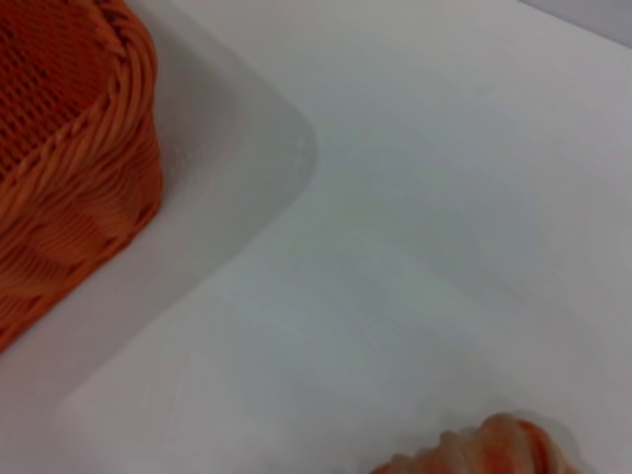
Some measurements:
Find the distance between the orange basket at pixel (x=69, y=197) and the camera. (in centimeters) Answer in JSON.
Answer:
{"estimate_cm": 19.8}
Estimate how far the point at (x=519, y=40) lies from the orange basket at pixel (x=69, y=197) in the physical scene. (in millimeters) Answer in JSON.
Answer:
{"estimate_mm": 212}
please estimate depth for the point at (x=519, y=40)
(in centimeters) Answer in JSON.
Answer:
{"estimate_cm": 28.4}
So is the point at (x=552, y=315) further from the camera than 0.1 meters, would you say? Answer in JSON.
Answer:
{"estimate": true}
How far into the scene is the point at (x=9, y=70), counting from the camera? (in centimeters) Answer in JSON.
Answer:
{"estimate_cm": 32.1}
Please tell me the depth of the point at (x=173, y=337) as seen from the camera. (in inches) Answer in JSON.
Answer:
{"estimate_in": 10.1}
